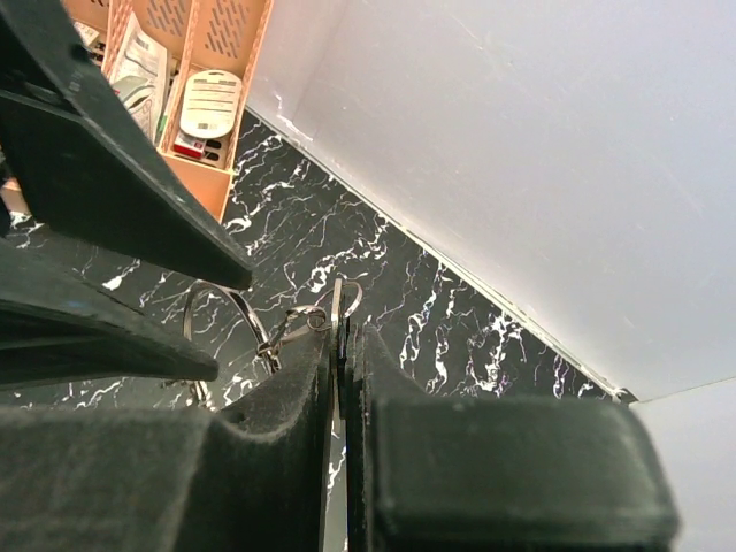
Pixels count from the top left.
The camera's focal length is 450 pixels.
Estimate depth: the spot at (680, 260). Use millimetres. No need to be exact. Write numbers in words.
six hundred twenty millimetres
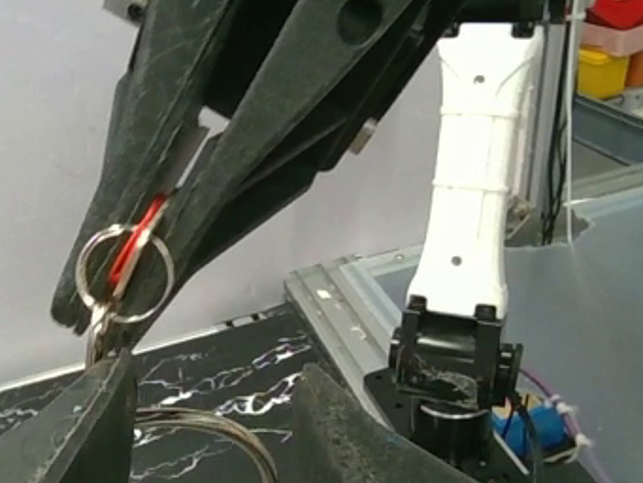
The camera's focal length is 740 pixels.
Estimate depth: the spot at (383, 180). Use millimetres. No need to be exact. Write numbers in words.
eight hundred twenty-four millimetres
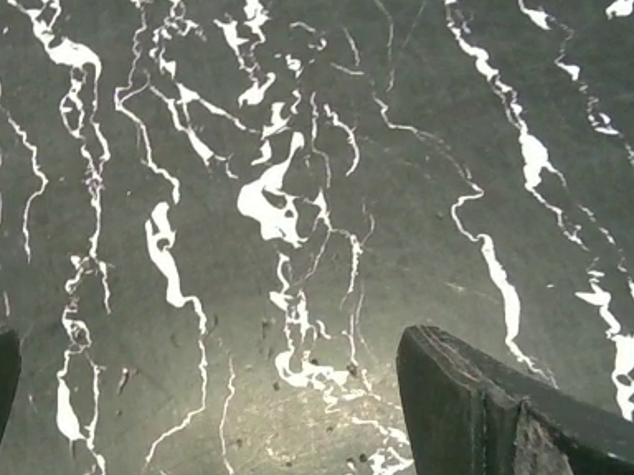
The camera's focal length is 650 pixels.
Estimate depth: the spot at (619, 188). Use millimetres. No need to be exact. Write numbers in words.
three hundred eleven millimetres
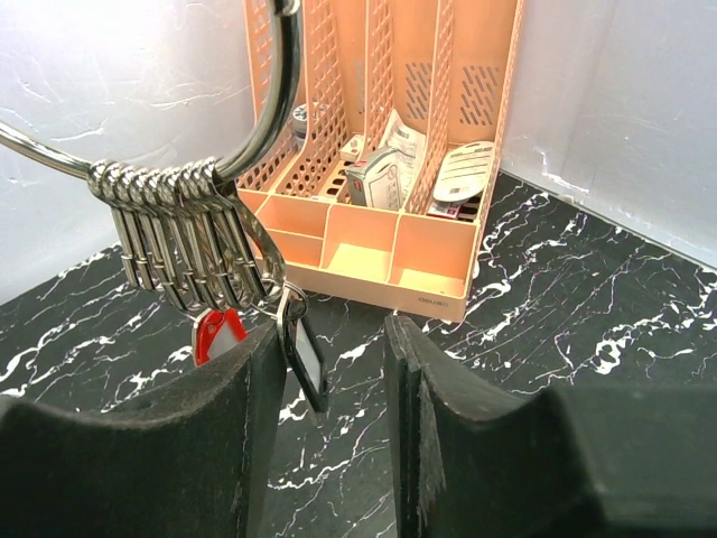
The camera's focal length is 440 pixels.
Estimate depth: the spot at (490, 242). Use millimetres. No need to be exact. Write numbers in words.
five hundred fifty-three millimetres
